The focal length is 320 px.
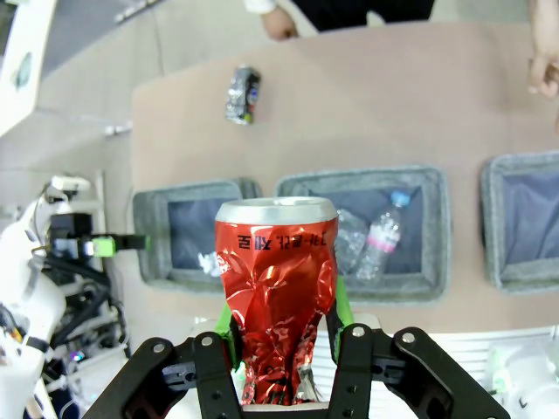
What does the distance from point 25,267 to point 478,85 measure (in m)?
0.881

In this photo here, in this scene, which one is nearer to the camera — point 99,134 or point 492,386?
point 492,386

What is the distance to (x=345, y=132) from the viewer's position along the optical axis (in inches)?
22.47

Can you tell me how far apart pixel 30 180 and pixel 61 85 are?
3.237 ft

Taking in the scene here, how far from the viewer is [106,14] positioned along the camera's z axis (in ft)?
6.930

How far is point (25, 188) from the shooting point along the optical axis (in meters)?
2.522

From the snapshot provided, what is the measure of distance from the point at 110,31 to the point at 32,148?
152.4 centimetres

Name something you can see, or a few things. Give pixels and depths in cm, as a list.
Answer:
- black-silver can (243,92): 59.1 cm
- crumpled red can (278,289): 11.3 cm

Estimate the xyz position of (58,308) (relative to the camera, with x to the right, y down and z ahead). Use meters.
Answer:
(-0.432, 0.179, 0.507)

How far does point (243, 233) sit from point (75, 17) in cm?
365.1

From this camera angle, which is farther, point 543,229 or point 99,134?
point 99,134

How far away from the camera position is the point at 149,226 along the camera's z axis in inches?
28.23

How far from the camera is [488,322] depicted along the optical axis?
48.5 centimetres

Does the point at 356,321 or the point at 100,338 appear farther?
the point at 100,338

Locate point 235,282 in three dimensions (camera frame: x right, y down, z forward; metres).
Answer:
(-0.016, 0.024, 0.118)

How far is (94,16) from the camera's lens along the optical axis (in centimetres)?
218.1

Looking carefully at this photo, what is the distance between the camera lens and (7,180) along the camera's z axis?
2760mm

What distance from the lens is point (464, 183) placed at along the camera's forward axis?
49.5cm
